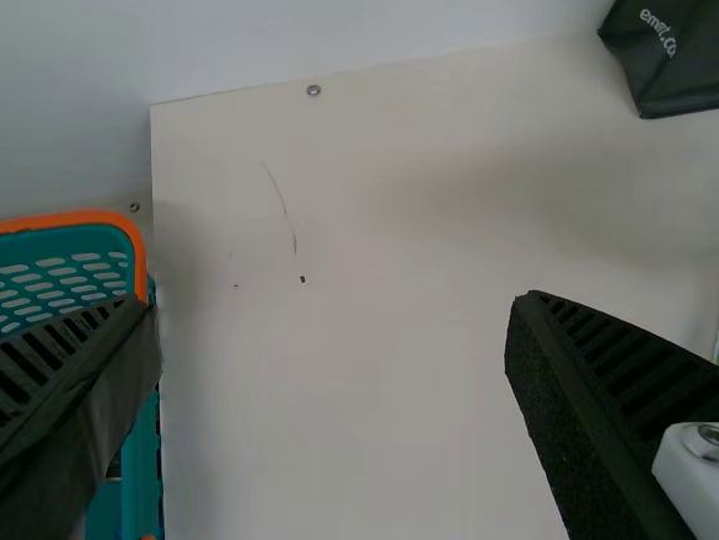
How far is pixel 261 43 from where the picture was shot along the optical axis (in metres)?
0.450

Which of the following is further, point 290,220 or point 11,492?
point 290,220

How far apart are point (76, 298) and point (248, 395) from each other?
0.249 metres

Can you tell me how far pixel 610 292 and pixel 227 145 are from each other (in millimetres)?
376

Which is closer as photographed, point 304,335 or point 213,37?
point 304,335

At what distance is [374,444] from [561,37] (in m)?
0.457

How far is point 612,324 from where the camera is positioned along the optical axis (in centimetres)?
9.6

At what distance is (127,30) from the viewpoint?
16.19 inches

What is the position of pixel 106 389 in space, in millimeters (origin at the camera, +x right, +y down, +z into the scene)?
(-47, 22, 89)

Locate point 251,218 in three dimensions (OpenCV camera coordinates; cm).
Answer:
(-9.9, -4.7, 44.0)

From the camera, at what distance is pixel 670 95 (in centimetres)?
45.0

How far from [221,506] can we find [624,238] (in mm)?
398

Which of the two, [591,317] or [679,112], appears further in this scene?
[679,112]

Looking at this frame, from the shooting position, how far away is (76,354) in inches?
3.56

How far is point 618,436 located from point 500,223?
0.373 meters

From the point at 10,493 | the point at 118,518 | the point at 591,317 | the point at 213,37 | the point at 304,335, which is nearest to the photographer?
the point at 10,493

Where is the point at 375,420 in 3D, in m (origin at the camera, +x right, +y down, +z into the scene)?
(0.013, 0.116, 0.371)

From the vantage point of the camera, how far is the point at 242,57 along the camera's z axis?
460mm

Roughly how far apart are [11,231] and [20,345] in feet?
1.277

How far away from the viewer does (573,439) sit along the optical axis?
7.9 centimetres

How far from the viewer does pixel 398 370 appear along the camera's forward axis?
38.4 centimetres

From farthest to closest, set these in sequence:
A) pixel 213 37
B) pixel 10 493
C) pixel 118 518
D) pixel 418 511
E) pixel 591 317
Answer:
pixel 118 518
pixel 213 37
pixel 418 511
pixel 591 317
pixel 10 493

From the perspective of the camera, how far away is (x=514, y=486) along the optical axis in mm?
350
